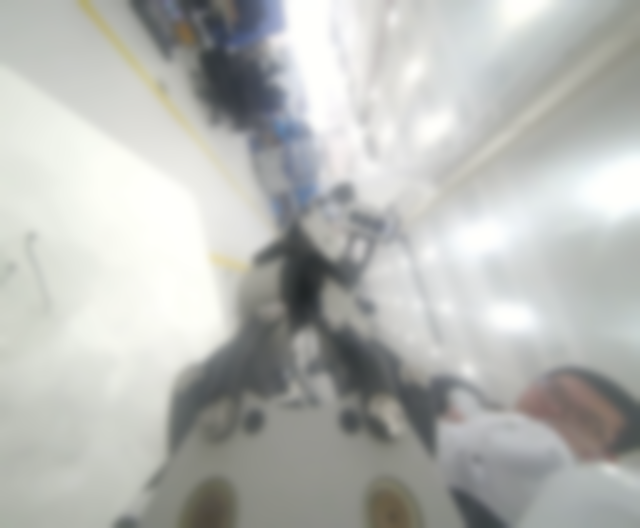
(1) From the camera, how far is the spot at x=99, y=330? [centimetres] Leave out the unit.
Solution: 32
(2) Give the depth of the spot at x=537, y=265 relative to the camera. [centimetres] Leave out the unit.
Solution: 568
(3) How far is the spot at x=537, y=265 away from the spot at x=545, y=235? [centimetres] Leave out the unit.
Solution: 86
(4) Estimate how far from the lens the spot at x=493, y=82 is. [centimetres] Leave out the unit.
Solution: 529
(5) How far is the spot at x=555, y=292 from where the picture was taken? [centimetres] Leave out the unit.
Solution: 546
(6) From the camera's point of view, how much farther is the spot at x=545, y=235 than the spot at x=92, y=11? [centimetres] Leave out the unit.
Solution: 388
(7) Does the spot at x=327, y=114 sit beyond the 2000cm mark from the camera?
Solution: Nope
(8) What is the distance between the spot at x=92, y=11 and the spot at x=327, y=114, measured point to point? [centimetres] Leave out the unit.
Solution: 779
